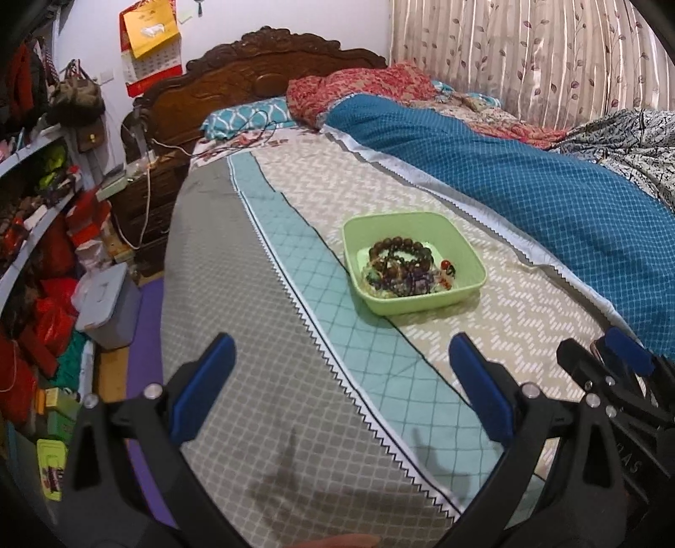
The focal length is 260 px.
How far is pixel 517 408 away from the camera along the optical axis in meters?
0.056

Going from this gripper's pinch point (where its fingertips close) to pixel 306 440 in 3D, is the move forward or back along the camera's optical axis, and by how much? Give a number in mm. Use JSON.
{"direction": "forward", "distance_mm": 65}

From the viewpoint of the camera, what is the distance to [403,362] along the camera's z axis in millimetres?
261

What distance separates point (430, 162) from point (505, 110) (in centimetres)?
90.7

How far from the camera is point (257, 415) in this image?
0.214 m

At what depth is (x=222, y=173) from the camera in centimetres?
68.6

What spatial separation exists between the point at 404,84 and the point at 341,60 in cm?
57.6

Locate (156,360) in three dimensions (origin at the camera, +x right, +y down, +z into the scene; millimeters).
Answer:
(-736, 372, 794)

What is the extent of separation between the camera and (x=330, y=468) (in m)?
0.175

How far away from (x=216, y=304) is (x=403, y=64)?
1.450 m

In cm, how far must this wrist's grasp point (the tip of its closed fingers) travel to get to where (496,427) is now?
8.8

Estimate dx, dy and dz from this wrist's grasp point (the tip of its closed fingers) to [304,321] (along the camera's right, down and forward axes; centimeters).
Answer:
(-4.3, 3.0, 17.2)

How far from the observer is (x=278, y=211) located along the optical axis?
50.0 centimetres

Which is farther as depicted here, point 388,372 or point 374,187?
point 374,187

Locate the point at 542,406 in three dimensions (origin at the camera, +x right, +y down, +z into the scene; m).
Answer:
(0.061, 0.042, 0.052)

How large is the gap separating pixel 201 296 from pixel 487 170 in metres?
0.559

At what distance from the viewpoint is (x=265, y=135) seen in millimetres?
1002

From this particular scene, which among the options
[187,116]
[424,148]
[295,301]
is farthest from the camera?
[187,116]

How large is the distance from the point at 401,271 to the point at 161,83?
158.6 cm

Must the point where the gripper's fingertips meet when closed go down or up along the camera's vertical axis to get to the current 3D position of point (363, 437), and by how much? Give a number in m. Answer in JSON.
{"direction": "down", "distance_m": 0.119}

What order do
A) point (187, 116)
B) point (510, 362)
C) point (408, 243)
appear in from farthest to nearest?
point (187, 116)
point (408, 243)
point (510, 362)

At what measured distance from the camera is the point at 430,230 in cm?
40.0

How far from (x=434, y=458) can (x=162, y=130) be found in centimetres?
168.9

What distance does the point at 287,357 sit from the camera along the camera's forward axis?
0.871 ft

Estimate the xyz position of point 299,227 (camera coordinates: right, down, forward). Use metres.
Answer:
(-0.074, -0.070, 0.451)

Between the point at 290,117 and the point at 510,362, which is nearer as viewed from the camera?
the point at 510,362

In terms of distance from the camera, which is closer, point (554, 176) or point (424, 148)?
point (554, 176)
